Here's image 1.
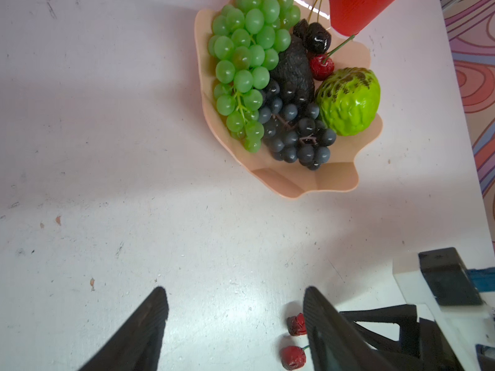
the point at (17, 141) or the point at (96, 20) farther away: the point at (96, 20)
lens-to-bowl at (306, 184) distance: 10 inches
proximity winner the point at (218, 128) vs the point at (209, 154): the point at (218, 128)
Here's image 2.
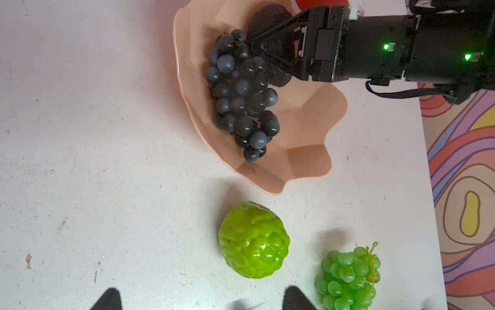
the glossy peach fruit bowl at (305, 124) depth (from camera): 15 inches
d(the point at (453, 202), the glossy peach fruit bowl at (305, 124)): 21 inches
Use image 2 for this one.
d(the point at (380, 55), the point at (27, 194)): 13 inches
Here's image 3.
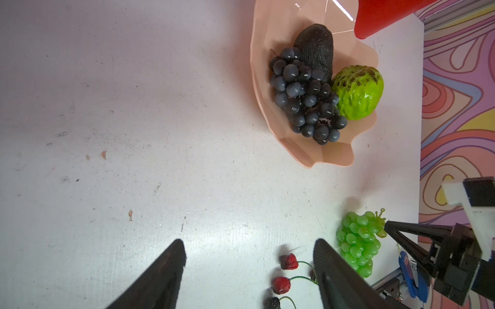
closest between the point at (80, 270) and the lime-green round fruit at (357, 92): the point at (80, 270)
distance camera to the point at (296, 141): 10 inches
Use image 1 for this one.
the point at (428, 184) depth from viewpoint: 17 inches
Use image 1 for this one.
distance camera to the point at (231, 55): 7 inches
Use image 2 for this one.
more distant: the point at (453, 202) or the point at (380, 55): the point at (453, 202)
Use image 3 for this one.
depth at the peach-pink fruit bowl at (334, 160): 10 inches
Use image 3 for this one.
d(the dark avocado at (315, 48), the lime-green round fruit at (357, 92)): 3 inches
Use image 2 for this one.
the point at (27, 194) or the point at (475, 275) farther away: the point at (475, 275)
